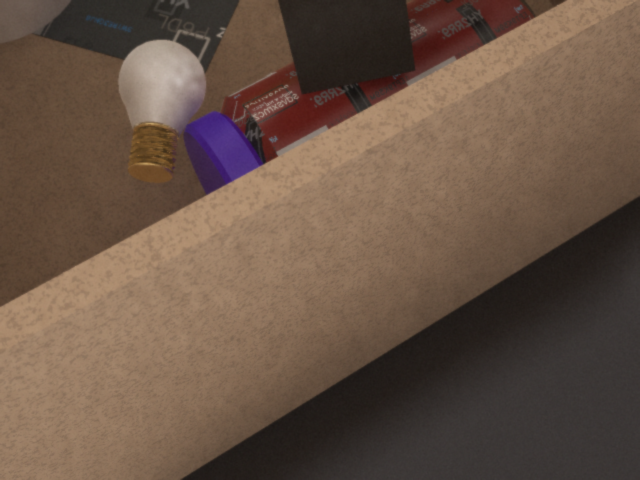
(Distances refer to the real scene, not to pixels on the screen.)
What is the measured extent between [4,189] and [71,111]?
4.6 centimetres

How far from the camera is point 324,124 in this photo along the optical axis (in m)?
0.315

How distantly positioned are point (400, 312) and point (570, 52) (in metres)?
0.128

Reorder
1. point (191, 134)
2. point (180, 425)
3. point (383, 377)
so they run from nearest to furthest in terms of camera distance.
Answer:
point (180, 425), point (191, 134), point (383, 377)

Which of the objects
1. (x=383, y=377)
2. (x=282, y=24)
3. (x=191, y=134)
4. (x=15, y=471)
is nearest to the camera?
(x=15, y=471)

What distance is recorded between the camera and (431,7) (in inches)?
13.33

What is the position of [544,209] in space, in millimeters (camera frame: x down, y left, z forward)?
(-11, -78, 311)

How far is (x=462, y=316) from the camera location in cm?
35.6

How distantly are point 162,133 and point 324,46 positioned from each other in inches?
2.63

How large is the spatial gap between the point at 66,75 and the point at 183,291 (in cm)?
23.7

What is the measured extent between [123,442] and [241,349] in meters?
0.045

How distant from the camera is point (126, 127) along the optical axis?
39.0cm

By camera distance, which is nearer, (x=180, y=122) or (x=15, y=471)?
(x=15, y=471)

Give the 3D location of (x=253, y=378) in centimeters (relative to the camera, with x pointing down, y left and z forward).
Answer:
(4.3, 2.1, 27.9)

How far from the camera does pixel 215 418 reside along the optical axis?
11.45 inches

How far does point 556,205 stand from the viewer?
315 millimetres

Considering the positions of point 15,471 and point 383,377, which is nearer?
point 15,471

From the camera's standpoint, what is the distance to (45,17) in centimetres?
40.9

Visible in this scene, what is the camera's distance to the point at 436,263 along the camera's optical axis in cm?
29.0

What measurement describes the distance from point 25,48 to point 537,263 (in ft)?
0.812

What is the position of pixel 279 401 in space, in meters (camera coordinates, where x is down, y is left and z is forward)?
(0.058, 0.014, 0.319)

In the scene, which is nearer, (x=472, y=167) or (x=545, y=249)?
(x=472, y=167)

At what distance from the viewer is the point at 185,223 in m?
0.184
